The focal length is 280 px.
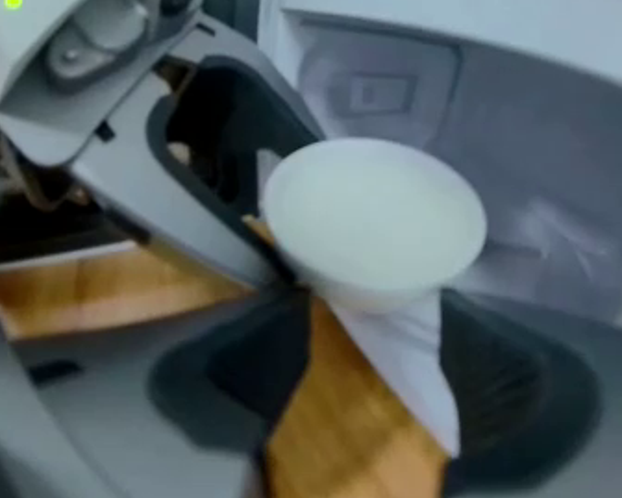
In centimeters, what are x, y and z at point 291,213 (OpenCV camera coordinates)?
(-0.9, -1.5, 12.3)

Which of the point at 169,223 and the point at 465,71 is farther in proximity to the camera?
the point at 465,71

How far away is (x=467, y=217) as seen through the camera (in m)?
0.107

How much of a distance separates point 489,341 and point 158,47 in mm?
157

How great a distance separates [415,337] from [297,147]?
146 mm

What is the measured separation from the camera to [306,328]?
0.110 metres

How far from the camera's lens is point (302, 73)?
0.691 feet

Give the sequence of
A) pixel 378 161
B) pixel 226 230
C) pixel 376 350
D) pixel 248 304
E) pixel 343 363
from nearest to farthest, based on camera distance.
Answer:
pixel 248 304 < pixel 226 230 < pixel 378 161 < pixel 376 350 < pixel 343 363

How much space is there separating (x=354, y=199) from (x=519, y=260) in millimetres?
203

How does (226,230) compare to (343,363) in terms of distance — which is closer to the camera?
(226,230)

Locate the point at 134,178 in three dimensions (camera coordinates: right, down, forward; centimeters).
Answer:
(-6.1, -2.0, 8.8)

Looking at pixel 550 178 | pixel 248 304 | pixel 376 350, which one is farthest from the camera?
pixel 550 178

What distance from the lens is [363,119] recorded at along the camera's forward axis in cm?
30.6

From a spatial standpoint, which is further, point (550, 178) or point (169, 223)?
point (550, 178)

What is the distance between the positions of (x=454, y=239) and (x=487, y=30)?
0.260 ft

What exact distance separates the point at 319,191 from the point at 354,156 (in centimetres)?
2.6

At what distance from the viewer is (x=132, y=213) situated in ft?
0.291

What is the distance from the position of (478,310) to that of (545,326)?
2.3 cm

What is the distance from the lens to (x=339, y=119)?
29.2 cm

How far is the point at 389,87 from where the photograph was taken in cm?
28.6

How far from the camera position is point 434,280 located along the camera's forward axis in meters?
0.099

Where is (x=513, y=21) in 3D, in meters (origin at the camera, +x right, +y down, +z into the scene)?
(0.053, -0.058, 0.044)

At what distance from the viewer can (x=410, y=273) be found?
10.2 centimetres
